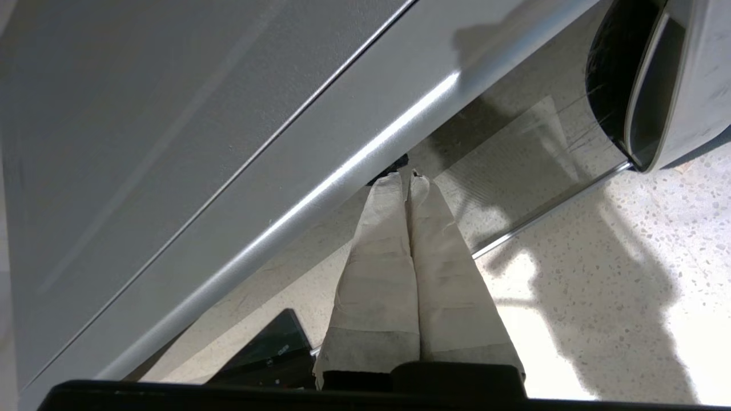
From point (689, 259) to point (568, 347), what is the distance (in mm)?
112

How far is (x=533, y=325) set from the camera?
321 mm

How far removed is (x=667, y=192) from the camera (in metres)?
0.28

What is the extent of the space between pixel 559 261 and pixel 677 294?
0.08 metres

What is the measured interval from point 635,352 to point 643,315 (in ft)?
0.10

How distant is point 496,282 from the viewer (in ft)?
1.13

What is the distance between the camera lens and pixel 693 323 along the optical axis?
263mm

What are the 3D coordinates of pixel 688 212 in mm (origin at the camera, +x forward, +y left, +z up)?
(270, -241, -5)

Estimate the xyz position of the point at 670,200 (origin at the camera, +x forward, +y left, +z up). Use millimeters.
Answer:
(278, -233, 4)

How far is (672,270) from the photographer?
0.27 m

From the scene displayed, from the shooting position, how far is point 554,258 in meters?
0.32

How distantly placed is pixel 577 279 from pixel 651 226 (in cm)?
6.8

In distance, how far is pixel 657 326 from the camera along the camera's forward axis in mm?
275

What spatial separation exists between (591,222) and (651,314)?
8.1 cm

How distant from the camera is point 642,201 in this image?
287 millimetres

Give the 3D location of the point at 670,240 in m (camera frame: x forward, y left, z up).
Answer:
(0.275, -0.231, -0.026)

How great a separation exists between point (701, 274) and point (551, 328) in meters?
0.11

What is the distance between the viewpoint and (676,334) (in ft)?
0.88
